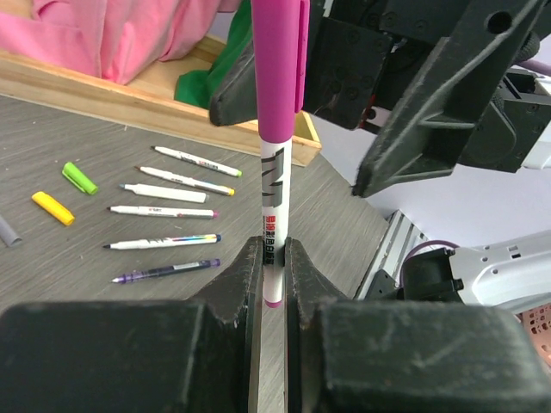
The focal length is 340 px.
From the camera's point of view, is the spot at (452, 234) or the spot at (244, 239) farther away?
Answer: the spot at (452, 234)
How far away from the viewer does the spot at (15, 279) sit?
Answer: 287 millimeters
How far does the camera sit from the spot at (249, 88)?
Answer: 141 millimeters
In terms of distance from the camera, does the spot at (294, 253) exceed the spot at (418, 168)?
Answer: no
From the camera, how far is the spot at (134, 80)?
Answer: 499 millimeters
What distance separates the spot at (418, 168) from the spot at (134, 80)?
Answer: 480 millimeters
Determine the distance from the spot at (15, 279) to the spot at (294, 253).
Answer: 288 millimeters
